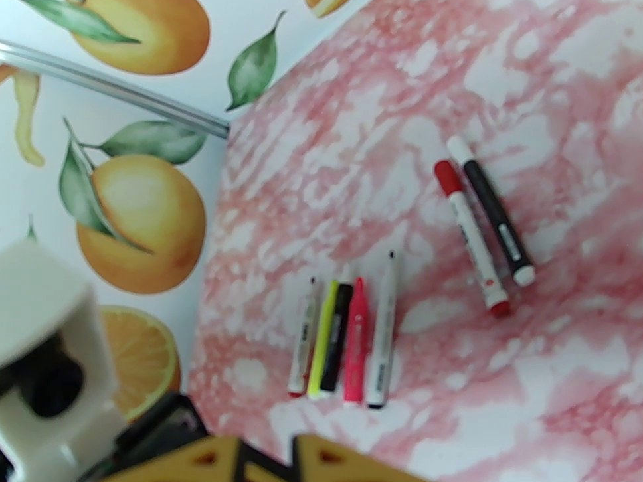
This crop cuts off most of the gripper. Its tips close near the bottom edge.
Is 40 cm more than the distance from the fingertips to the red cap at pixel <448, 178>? Yes.
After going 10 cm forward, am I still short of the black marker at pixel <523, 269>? Yes.
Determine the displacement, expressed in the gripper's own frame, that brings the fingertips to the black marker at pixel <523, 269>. 16.4 cm right, 5.1 cm down, 16.1 cm forward.
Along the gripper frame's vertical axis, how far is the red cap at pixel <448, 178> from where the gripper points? 2.7 cm down.
